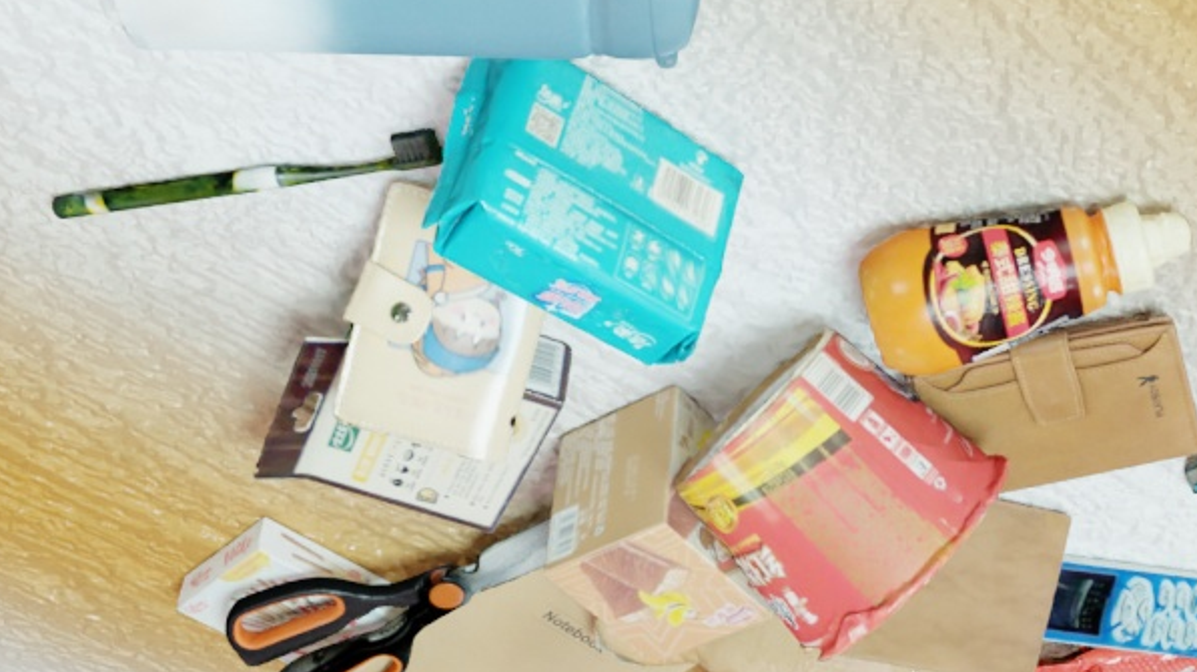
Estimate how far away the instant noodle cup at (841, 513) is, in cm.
88.1
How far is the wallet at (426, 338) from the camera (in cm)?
83.9
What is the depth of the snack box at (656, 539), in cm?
94.6
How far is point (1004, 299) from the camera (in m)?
0.801
